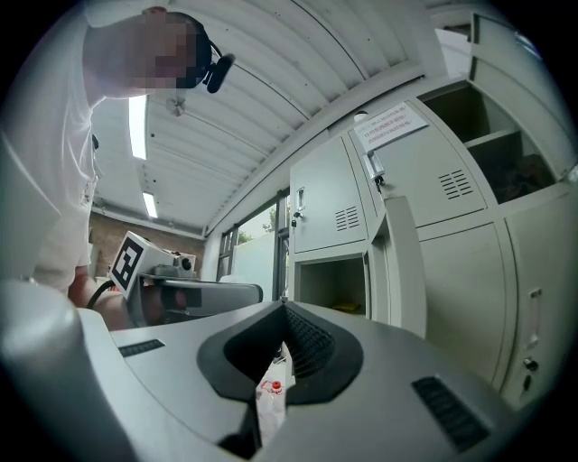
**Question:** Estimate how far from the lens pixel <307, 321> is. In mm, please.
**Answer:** about 79 millimeters

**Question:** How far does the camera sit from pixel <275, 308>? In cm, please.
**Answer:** about 9.6 centimeters

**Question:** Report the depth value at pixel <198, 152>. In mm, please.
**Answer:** about 1556 millimeters

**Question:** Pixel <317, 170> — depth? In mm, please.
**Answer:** about 498 millimeters

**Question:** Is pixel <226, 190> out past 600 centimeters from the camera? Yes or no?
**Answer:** no

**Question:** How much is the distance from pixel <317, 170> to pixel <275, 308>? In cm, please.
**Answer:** about 52.3 centimeters

